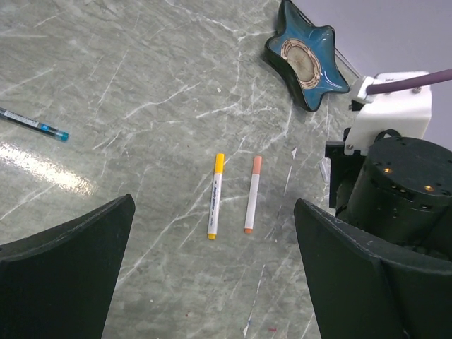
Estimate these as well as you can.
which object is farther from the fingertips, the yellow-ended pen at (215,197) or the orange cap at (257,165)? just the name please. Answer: the orange cap
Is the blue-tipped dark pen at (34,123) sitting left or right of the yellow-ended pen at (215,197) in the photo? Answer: left
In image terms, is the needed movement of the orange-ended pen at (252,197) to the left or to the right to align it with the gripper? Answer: left
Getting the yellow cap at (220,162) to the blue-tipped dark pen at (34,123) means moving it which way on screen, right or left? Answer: left
